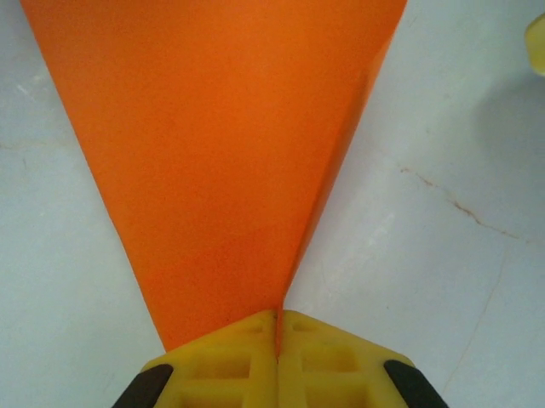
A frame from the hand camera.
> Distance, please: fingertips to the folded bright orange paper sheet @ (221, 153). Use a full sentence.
From the end effector fingertips to the folded bright orange paper sheet @ (221, 153) it is 51 mm.
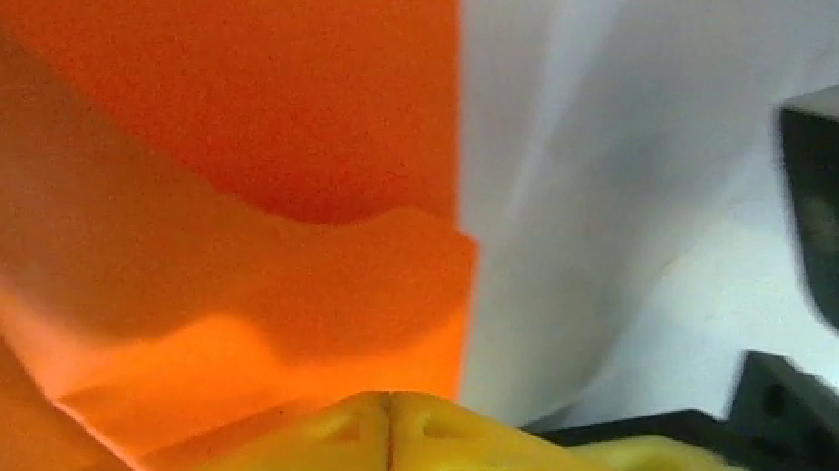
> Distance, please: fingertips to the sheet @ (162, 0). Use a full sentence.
From the end effector fingertips to the sheet @ (162, 0) it is 60 mm.
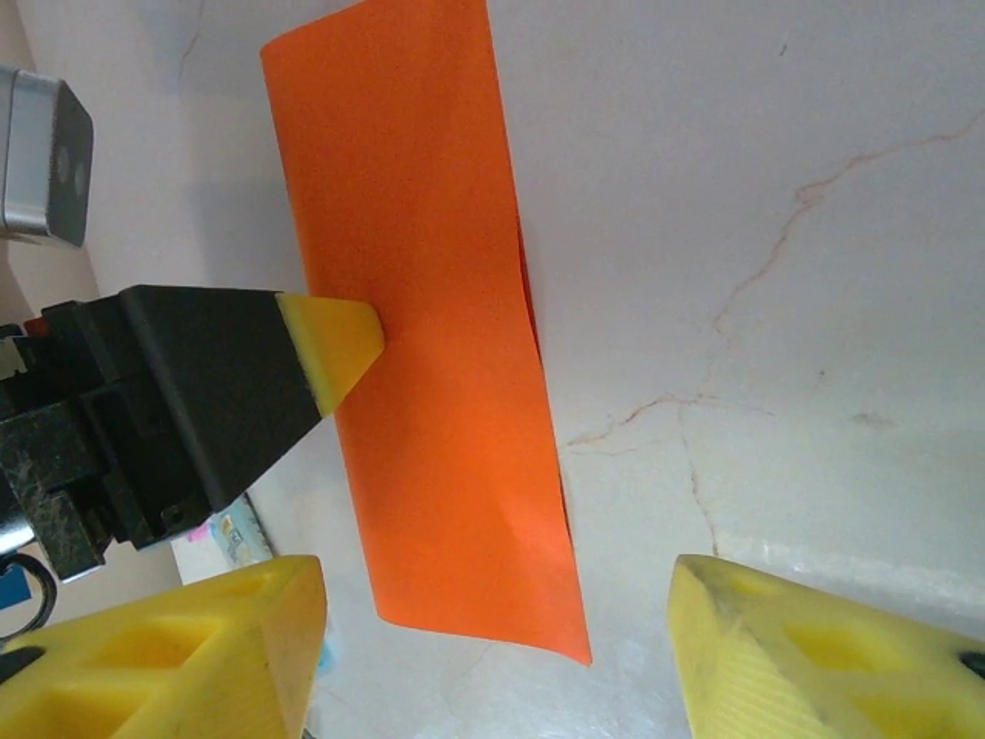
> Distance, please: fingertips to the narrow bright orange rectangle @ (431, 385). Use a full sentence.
From the end effector fingertips to the narrow bright orange rectangle @ (431, 385) it is 105 mm.
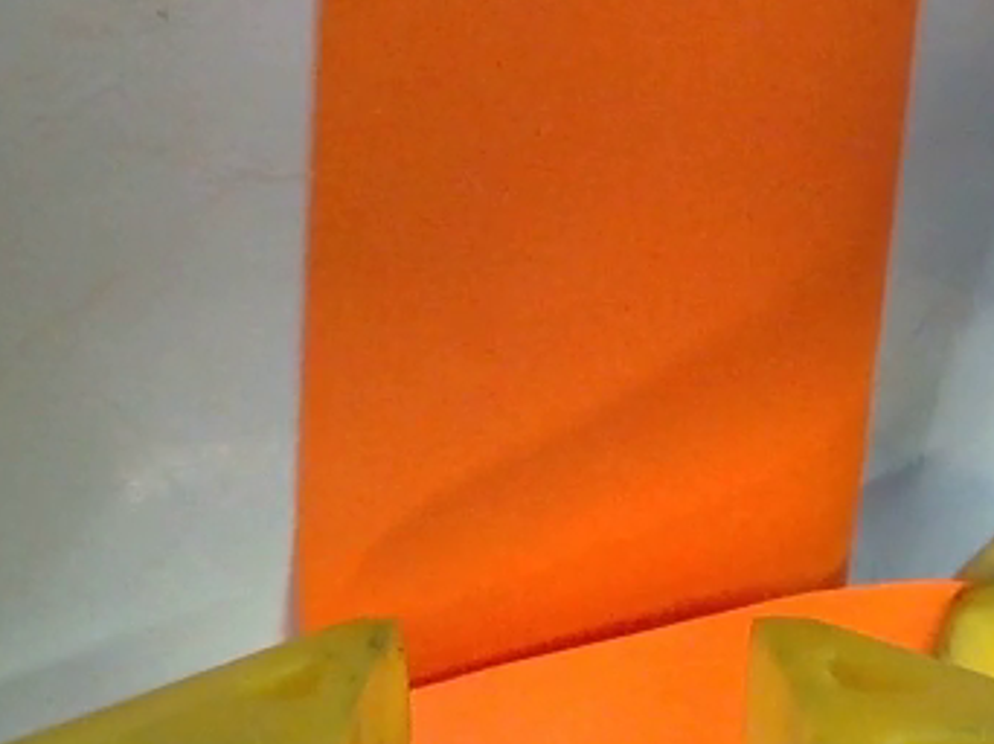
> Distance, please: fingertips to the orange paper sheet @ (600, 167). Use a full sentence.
From the end effector fingertips to the orange paper sheet @ (600, 167) it is 60 mm.
